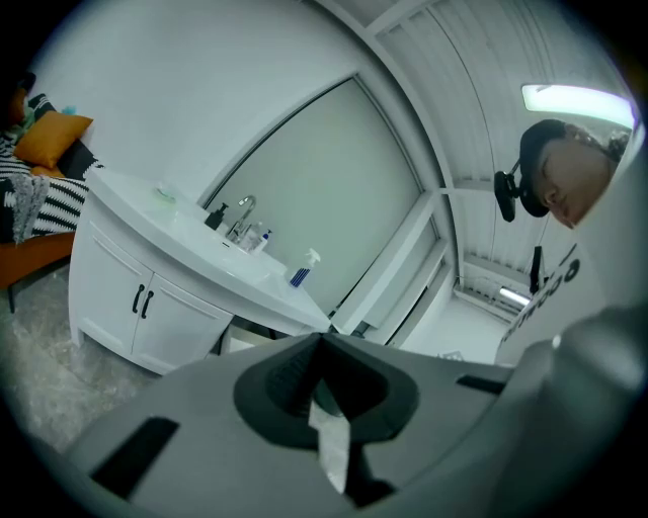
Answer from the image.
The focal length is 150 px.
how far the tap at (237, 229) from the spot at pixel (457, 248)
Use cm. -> 357.5
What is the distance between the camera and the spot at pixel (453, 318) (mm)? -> 3055
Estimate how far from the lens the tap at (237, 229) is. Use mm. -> 734
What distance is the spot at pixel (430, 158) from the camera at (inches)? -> 56.1
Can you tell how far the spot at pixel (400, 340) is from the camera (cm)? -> 254.7
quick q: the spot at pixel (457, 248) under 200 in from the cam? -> Yep
